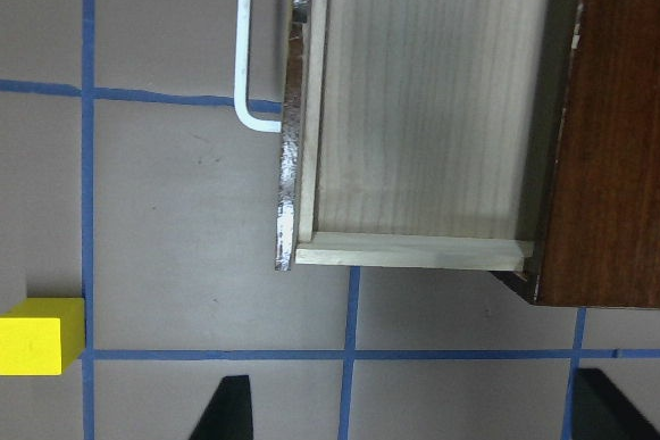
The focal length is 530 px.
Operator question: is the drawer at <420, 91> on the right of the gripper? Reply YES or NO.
YES
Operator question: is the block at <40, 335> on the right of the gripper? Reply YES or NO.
NO
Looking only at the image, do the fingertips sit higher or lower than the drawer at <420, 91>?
lower
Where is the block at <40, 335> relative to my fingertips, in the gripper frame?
28.1cm to the left; 8.7cm down; 25.8cm forward
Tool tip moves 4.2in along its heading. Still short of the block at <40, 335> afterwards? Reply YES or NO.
YES
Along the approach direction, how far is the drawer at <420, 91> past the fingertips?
22.4cm
